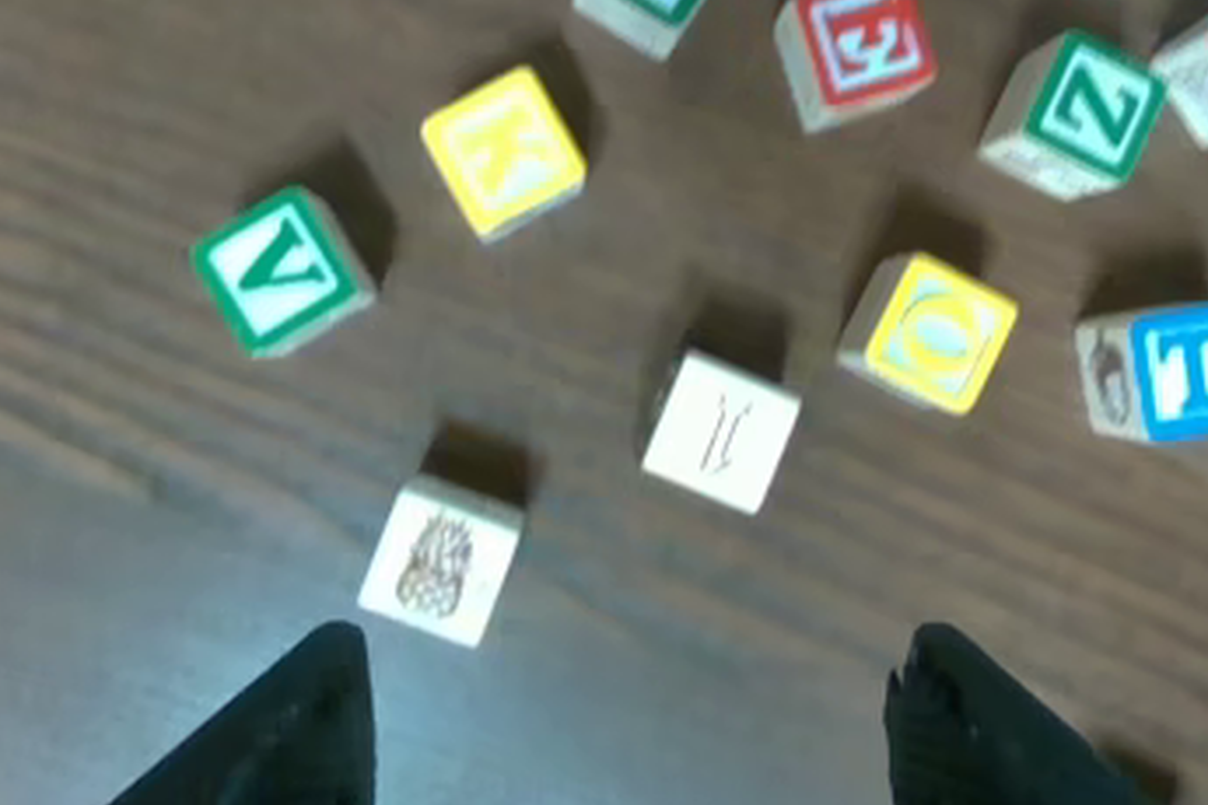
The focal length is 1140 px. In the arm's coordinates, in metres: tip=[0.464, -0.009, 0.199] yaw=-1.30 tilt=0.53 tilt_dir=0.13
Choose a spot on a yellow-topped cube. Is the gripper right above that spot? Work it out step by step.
Yellow-topped cube: pixel (502, 148)
Where the gripper would land: (552, 471)
Offset right in the image ≈ -0.014 m
Offset up in the image ≈ 0.079 m
Image right, in the arm's axes = (cos(yaw), sin(yaw)) = (cos(-1.30), sin(-1.30)) = (0.267, -0.964)
Image up, in the arm's axes = (-sin(yaw), cos(yaw)) = (0.964, 0.267)
Move = offset right · image right + offset up · image up = -0.014 · (0.267, -0.964) + 0.079 · (0.964, 0.267) = (0.072, 0.035) m
Goal = tip + move = (0.464, -0.009) + (0.072, 0.035) = (0.536, 0.026) m
Distance to move = √(0.072² + 0.035²) = 0.080 m
Lined up (within 0.02 m)? 0.080 ≥ 0.02, so no
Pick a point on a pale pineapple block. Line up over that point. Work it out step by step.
Pale pineapple block: pixel (449, 544)
Where the gripper would land: (552, 471)
Offset right in the image ≈ -0.025 m
Offset up in the image ≈ -0.015 m
Image right, in the arm's axes = (cos(yaw), sin(yaw)) = (cos(-1.30), sin(-1.30)) = (0.267, -0.964)
Image up, in the arm's axes = (-sin(yaw), cos(yaw)) = (0.964, 0.267)
Move = offset right · image right + offset up · image up = -0.025 · (0.267, -0.964) + (-0.015) · (0.964, 0.267) = (-0.021, 0.020) m
Goal = tip + move = (0.464, -0.009) + (-0.021, 0.020) = (0.443, 0.011) m
Distance to move = √((-0.021)² + 0.020²) = 0.029 m
Lined up already (within 0.02 m)? 0.029 ≥ 0.02, so no
